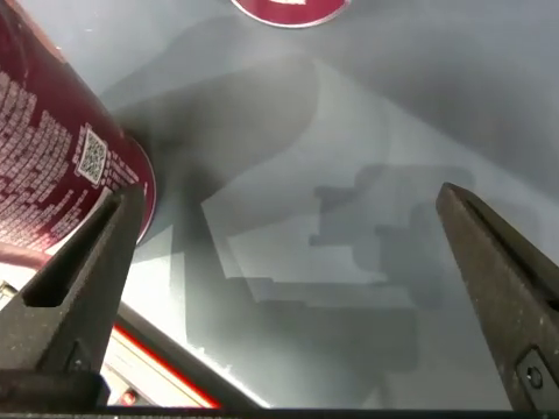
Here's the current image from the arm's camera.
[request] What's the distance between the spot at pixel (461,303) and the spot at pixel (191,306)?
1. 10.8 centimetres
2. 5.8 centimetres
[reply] 1.
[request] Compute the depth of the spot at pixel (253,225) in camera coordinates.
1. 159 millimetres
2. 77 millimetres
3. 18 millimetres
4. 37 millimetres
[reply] 1.
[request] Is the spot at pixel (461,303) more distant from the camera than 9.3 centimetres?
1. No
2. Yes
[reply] 2.
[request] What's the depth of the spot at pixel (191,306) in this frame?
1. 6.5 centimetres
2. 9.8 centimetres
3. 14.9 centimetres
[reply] 3.
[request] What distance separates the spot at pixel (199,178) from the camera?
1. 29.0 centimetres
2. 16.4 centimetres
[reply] 2.
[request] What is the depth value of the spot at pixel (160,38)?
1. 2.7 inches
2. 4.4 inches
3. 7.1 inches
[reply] 3.
